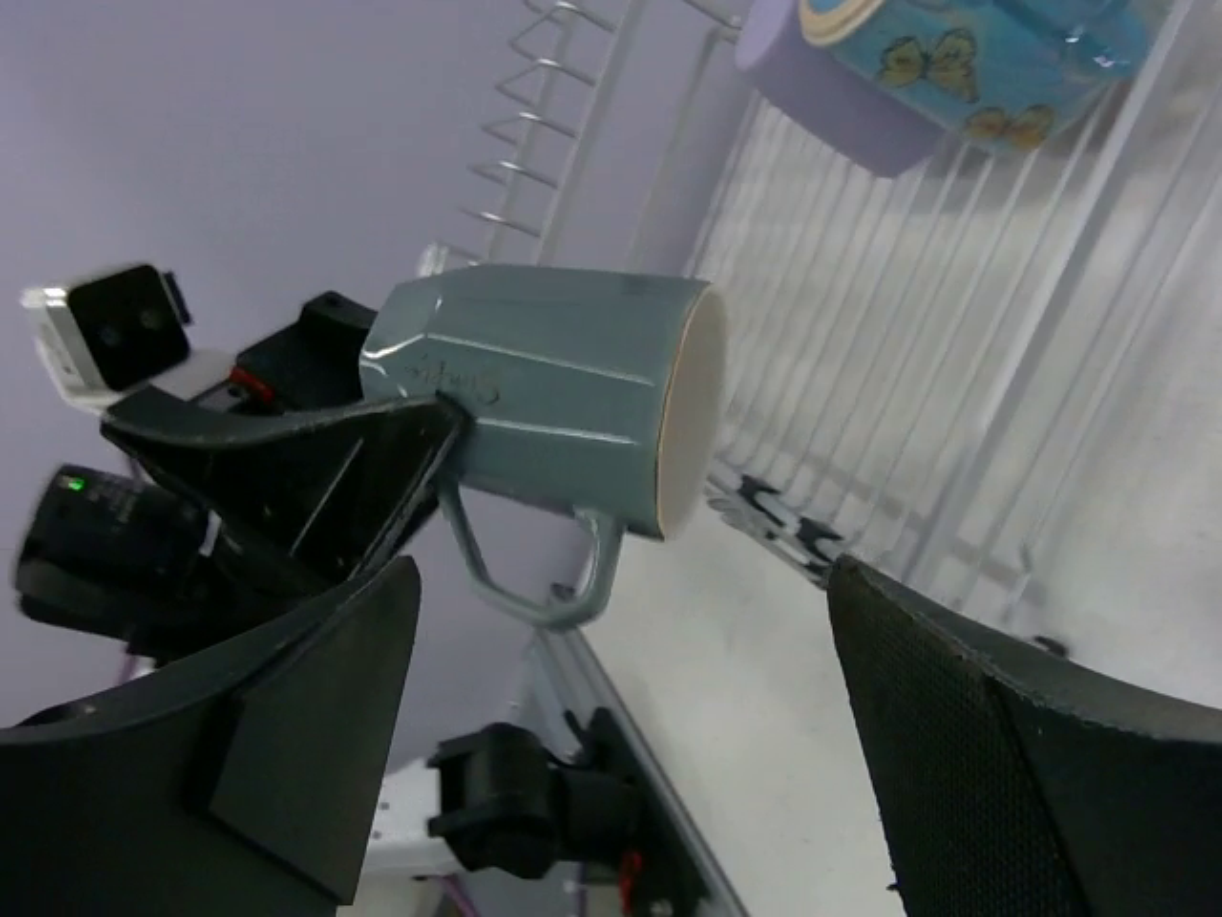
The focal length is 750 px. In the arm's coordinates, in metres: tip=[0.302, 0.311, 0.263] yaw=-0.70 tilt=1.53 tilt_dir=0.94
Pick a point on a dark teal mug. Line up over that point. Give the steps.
Dark teal mug: at (587, 373)
Spot straight below the gripper: right of the picture
Error right in the picture ≈ -0.020 m
Error up in the picture ≈ 0.068 m
Picture right, in the arm's axes = (cos(yaw), sin(yaw)) = (cos(-0.70), sin(-0.70)) = (0.765, -0.644)
Picture up, in the arm's axes = (-sin(yaw), cos(yaw)) = (0.644, 0.765)
Move = error right × picture right + error up × picture up = -0.020 × (0.765, -0.644) + 0.068 × (0.644, 0.765) = (0.028, 0.065) m
Target = tip + move = (0.302, 0.311) + (0.028, 0.065) = (0.330, 0.376) m
Distance to move = √(0.028² + 0.065²) = 0.071 m
Lined up before moving (within 0.02 m)? 0.071 ≥ 0.02, so no
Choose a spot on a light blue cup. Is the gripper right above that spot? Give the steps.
Light blue cup: at (1003, 71)
Spot straight below the gripper: right of the picture
Error right in the picture ≈ 0.060 m (measured in the arm's xy plane; from this camera angle, the point appears left of the landing spot)
Error up in the picture ≈ 0.232 m
Picture right, in the arm's axes = (cos(yaw), sin(yaw)) = (cos(-0.70), sin(-0.70)) = (0.765, -0.644)
Picture up, in the arm's axes = (-sin(yaw), cos(yaw)) = (0.644, 0.765)
Move = error right × picture right + error up × picture up = 0.060 × (0.765, -0.644) + 0.232 × (0.644, 0.765) = (0.195, 0.139) m
Target = tip + move = (0.302, 0.311) + (0.195, 0.139) = (0.497, 0.450) m
Distance to move = √(0.195² + 0.139²) = 0.239 m
Lined up (within 0.02 m)? 0.239 ≥ 0.02, so no
